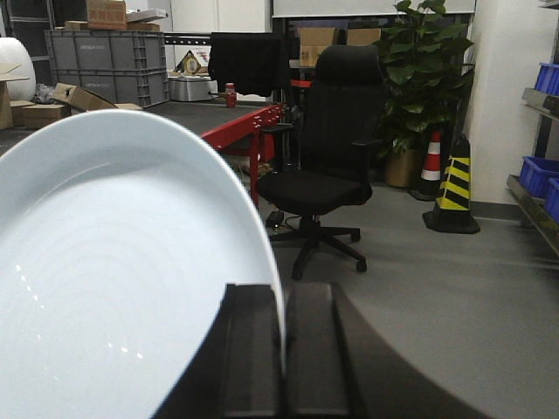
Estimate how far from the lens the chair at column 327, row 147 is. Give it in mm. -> 2352 mm.
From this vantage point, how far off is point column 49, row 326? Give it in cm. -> 17.2 cm.
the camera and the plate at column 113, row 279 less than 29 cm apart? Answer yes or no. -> Yes.
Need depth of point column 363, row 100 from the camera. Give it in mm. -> 2264 mm.
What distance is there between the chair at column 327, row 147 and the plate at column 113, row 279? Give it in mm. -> 2226 mm.
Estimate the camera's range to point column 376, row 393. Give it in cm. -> 7.2 cm.
